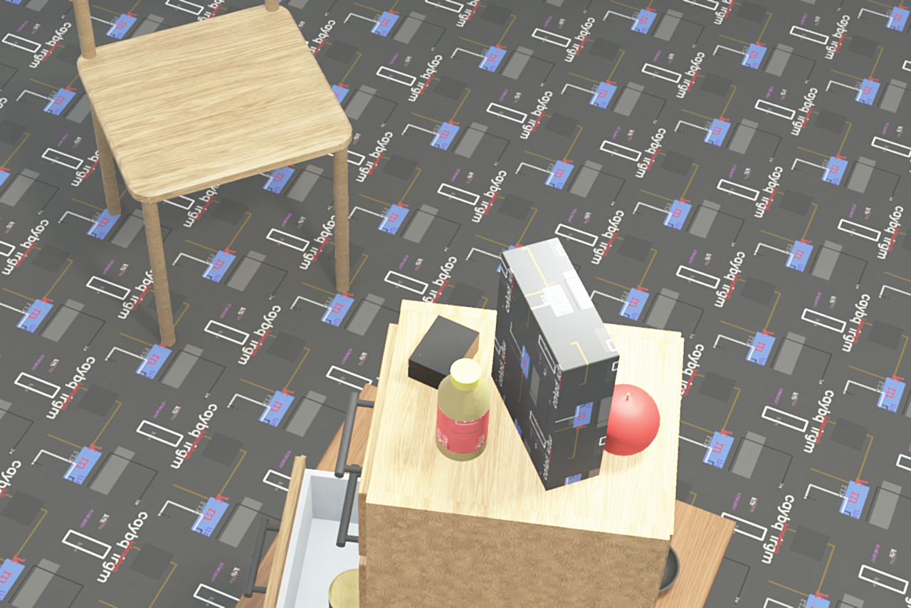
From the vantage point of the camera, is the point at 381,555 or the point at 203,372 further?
the point at 203,372

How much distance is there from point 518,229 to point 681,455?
0.66 m

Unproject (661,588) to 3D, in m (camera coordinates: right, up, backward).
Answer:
(0.276, -0.381, -2.445)

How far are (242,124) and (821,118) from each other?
4.732ft

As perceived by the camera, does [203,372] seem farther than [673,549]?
Yes

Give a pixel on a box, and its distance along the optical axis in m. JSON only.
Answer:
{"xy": [553, 363], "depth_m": 1.720}

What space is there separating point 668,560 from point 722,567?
991 millimetres

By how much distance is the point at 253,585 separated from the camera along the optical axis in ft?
7.17

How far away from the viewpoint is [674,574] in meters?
2.46

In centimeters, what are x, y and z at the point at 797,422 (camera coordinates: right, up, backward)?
(68.4, -23.7, -364.8)

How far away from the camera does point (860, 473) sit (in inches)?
140.78

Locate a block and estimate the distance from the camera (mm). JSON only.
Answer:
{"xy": [441, 351], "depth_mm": 1926}

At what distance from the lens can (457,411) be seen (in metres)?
1.81

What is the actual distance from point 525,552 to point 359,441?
29.39 inches

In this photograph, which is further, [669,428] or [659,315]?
[659,315]

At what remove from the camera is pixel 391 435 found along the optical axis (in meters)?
1.90

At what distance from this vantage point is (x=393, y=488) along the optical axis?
185.4 centimetres

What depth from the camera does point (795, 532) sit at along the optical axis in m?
3.49

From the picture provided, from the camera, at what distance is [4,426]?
3.57 m
